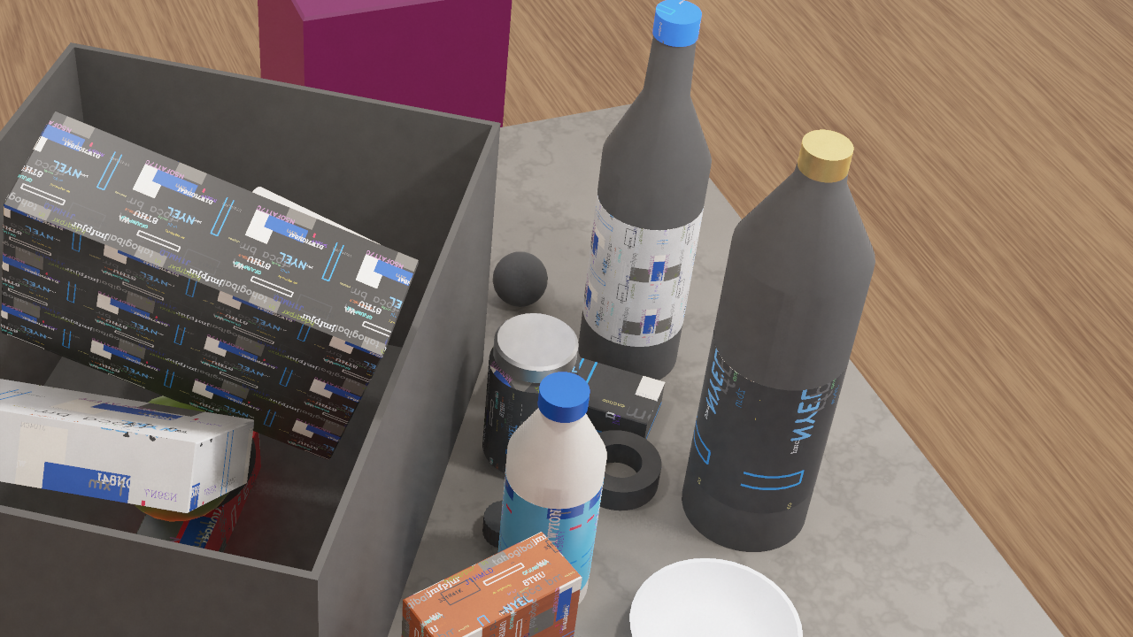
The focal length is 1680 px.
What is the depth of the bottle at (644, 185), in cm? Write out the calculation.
Physical size ≈ 7.4 cm
Endpoints: (599, 177), (704, 196)
Apparent size = sqrt((704 - 599)^2 + (196 - 177)^2) = 107 px
Depth = focal length * physical size / apparent size = 1680 * 7.4 / 107 = 116.2 cm
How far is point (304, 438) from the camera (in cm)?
100.1
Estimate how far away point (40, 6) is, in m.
3.119
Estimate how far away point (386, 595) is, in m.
1.031
